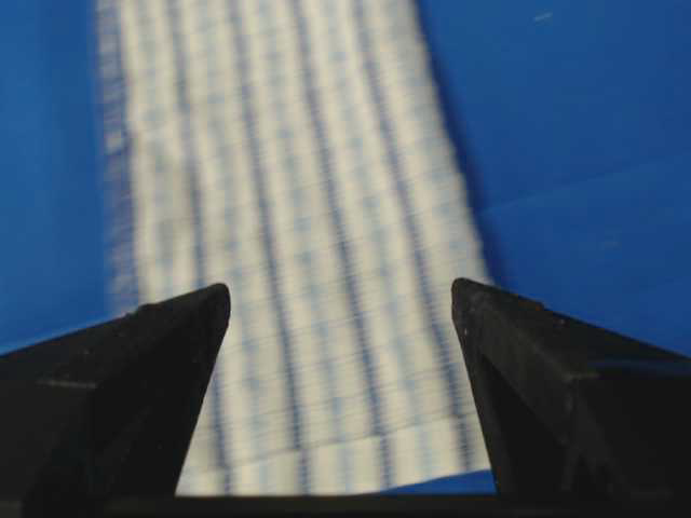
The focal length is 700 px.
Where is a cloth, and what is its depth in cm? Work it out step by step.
Location: (282, 167)
Edges: (109, 252), (476, 234)
Span in the image = sqrt((476 - 109)**2 + (252 - 234)**2) = 367 px
Real span ~ 13.6 cm
Depth = focal length * real span / span in the image = 700 * 13.6 / 367 = 25.9 cm
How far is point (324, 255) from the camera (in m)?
0.247
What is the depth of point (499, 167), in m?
0.243
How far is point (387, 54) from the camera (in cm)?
26.7
